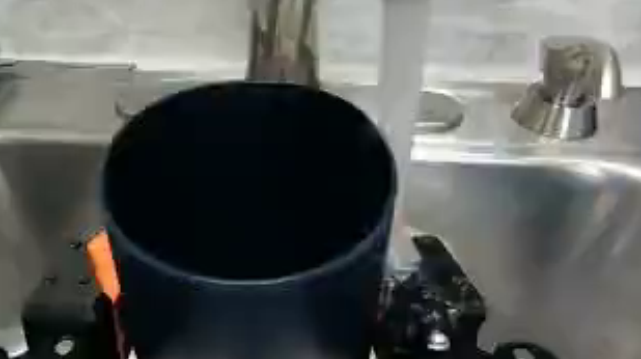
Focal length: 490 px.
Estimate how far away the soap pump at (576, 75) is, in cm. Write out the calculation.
Actual size ≈ 6.9 cm
Edge pixels: (552, 137), (592, 37)
Apparent size = √((592 - 552)² + (137 - 37)²) = 108 px
Distance from the camera = focal length · actual size / apparent size = 490 · 6.9 / 108 = 31.3 cm
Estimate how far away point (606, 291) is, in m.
0.32
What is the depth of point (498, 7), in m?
0.40
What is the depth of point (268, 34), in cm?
32.7
